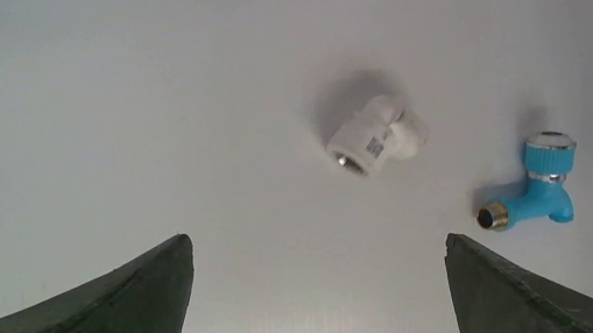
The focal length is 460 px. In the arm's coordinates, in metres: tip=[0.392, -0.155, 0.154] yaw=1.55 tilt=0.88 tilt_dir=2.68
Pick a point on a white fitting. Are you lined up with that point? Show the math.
White fitting: at (382, 132)
Going straight down, the gripper lands at: (215, 201)
Offset right in the picture ≈ 0.097 m
Offset up in the picture ≈ 0.041 m
Picture right, in the arm's axes = (cos(yaw), sin(yaw)) = (cos(1.55), sin(1.55)) = (0.021, 1.000)
Picture up, in the arm's axes = (-sin(yaw), cos(yaw)) = (-1.000, 0.021)
Move = offset right × picture right + offset up × picture up = 0.097 × (0.021, 1.000) + 0.041 × (-1.000, 0.021) = (-0.039, 0.098) m
New position = tip + move = (0.392, -0.155) + (-0.039, 0.098) = (0.353, -0.057) m
Distance to move = √((-0.039)² + 0.098²) = 0.105 m
Lined up (within 0.02 m)? 0.105 ≥ 0.02, so no
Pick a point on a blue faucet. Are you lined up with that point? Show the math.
Blue faucet: at (550, 149)
Going straight down, the gripper lands at: (215, 201)
Offset right in the picture ≈ 0.260 m
Offset up in the picture ≈ 0.028 m
Picture right, in the arm's axes = (cos(yaw), sin(yaw)) = (cos(1.55), sin(1.55)) = (0.021, 1.000)
Picture up, in the arm's axes = (-sin(yaw), cos(yaw)) = (-1.000, 0.021)
Move = offset right × picture right + offset up × picture up = 0.260 × (0.021, 1.000) + 0.028 × (-1.000, 0.021) = (-0.023, 0.261) m
New position = tip + move = (0.392, -0.155) + (-0.023, 0.261) = (0.369, 0.106) m
Distance to move = √((-0.023)² + 0.261²) = 0.262 m
Lined up (within 0.02 m)? 0.262 ≥ 0.02, so no
